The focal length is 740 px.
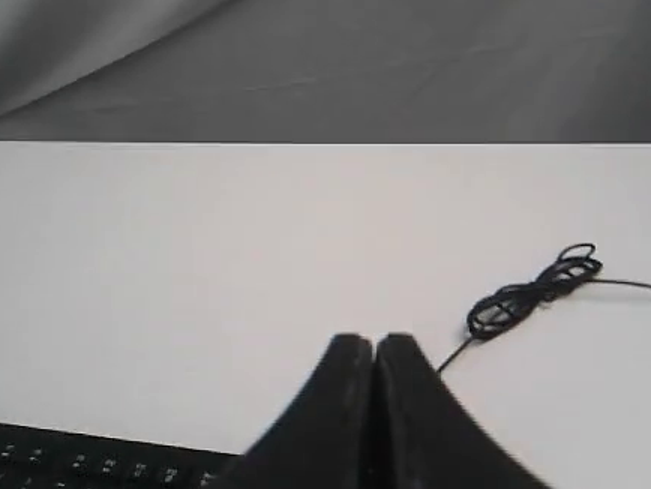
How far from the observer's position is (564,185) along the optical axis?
0.589 m

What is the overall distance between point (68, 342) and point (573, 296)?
350mm

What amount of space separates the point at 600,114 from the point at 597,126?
19 millimetres

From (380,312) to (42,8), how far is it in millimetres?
838

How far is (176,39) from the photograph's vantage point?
1107mm

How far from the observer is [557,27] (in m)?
0.980

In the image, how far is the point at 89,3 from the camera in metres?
1.082

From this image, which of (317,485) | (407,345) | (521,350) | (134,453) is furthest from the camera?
(521,350)

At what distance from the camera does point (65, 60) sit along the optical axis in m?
1.156

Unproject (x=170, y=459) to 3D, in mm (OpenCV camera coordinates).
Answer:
(-83, 116, 409)

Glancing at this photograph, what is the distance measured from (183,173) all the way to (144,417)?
0.294 m

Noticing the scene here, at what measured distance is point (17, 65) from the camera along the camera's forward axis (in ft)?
3.847

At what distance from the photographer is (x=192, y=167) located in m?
0.710

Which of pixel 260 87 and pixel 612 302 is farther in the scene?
pixel 260 87

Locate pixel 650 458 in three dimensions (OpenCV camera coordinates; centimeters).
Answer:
(16.9, 11.1, 38.3)

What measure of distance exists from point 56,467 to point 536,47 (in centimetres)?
83.2

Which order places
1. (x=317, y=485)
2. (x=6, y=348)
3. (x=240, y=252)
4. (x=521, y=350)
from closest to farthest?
(x=317, y=485) → (x=521, y=350) → (x=6, y=348) → (x=240, y=252)

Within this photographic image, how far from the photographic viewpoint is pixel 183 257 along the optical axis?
0.595 m

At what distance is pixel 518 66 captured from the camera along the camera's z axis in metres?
1.030

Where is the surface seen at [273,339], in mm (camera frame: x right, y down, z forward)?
(-35, 64, 502)

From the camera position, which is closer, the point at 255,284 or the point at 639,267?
the point at 639,267

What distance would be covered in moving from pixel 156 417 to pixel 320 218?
8.53 inches
